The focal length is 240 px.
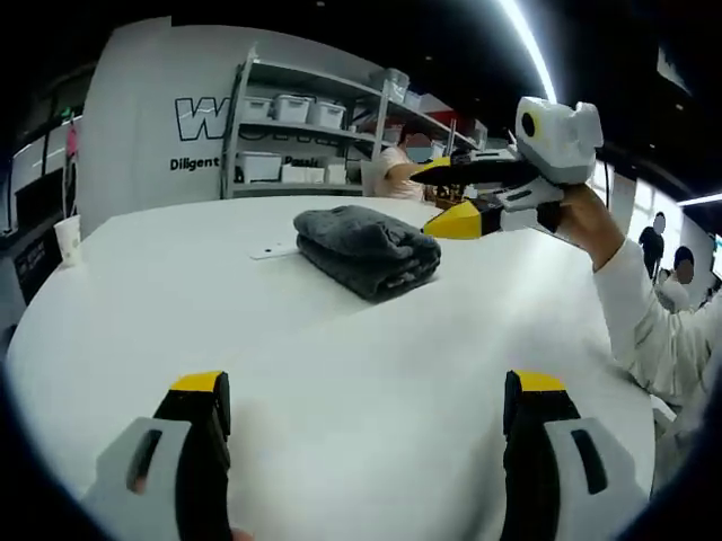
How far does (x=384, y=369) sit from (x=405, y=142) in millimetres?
1609

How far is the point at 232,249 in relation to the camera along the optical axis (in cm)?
33.6

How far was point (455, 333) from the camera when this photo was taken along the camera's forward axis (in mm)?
220

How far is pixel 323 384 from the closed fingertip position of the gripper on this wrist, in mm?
43

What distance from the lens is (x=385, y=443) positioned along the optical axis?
0.357 feet

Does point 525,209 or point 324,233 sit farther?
point 324,233

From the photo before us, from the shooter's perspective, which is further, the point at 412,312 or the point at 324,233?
the point at 324,233

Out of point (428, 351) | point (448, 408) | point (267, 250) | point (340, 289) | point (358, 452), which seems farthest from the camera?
point (267, 250)

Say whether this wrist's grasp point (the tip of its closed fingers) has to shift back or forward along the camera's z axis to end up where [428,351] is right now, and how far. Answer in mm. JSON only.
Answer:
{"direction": "forward", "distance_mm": 67}

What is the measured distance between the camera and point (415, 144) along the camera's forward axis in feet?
4.785

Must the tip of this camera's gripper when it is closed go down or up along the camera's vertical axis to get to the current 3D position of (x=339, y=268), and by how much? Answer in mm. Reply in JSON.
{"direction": "up", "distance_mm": 52}

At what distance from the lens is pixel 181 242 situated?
33.3 cm

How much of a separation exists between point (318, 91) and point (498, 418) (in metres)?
3.081

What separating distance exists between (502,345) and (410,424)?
0.456ft

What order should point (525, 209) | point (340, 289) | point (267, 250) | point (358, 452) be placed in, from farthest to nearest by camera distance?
point (267, 250), point (340, 289), point (525, 209), point (358, 452)

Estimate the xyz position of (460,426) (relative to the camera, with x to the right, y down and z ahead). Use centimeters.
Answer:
(6.1, 10.1, 12.0)

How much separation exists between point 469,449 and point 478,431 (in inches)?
0.66

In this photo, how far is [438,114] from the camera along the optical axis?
3817 mm

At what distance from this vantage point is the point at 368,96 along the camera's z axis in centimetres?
222.9

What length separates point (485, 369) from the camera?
172 mm

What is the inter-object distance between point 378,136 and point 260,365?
2632 millimetres

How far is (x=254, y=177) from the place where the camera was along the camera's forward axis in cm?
190.7

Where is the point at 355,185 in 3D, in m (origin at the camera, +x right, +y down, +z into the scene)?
(-0.107, -0.934, 2.515)

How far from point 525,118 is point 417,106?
3275mm

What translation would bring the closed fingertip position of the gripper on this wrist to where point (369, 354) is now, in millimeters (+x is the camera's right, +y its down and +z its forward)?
(6, 16, 56)

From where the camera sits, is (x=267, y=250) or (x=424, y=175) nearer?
(x=424, y=175)

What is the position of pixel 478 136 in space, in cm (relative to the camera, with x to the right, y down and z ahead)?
(236.0, -277.7, 399.7)
